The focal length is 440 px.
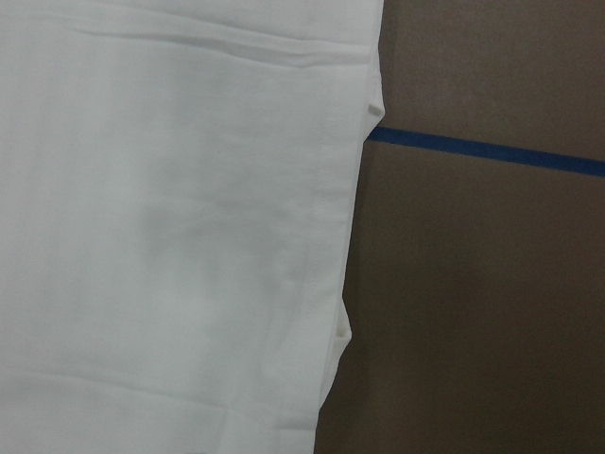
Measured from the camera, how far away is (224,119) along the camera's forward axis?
0.288 metres

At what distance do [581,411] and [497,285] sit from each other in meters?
0.089

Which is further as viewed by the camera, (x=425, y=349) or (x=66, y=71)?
(x=66, y=71)

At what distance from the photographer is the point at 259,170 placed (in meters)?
0.283

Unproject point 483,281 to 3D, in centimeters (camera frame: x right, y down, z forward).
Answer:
(11.2, 3.5, 27.3)

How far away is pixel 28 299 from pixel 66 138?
10.8 cm

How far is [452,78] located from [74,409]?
320 mm

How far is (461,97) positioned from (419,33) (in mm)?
52

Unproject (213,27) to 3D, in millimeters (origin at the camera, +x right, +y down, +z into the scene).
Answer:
(-61, -134, 296)

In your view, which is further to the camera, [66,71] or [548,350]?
[66,71]

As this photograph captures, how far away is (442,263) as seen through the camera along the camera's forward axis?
27.5cm

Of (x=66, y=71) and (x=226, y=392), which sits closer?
(x=226, y=392)

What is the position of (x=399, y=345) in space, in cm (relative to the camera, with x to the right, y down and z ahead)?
(5.9, 7.4, 27.1)

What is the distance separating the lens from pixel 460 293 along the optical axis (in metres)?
0.273

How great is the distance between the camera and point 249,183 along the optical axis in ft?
0.927

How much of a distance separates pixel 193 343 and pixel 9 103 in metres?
0.206

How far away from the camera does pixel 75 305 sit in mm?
279

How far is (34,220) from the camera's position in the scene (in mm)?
287

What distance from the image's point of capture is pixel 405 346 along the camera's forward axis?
0.889ft

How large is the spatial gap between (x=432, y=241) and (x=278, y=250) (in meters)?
0.098

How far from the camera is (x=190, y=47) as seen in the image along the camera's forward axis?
295 mm
